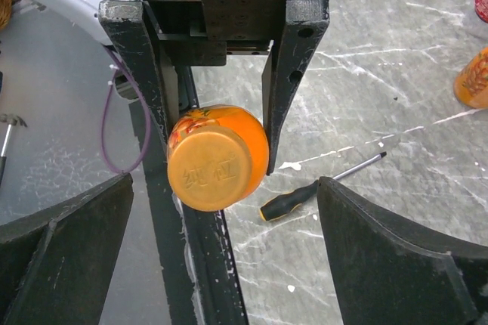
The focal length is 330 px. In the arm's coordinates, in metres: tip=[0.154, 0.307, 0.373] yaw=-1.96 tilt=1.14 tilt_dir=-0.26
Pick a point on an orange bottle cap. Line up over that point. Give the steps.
Orange bottle cap: pixel (210, 159)
Going straight down, the gripper lands at: (224, 183)
Offset right in the picture: about -0.005 m
Offset up in the picture: about 0.011 m
Picture right, in the arm's axes = (cos(yaw), sin(yaw)) = (cos(-1.96), sin(-1.96)) = (-0.379, -0.925)
Picture up, in the arm's axes = (-sin(yaw), cos(yaw)) = (0.925, -0.379)
Move = offset right * picture right + offset up * picture up = -0.005 * (-0.379, -0.925) + 0.011 * (0.925, -0.379) = (0.012, 0.000) m
New position = tip + move = (0.154, 0.307) + (0.012, 0.000) = (0.166, 0.307) m
Distance to move = sqrt(0.012^2 + 0.000^2) = 0.012 m
Lined up to begin with (within 0.02 m)? 0.012 < 0.02, so yes
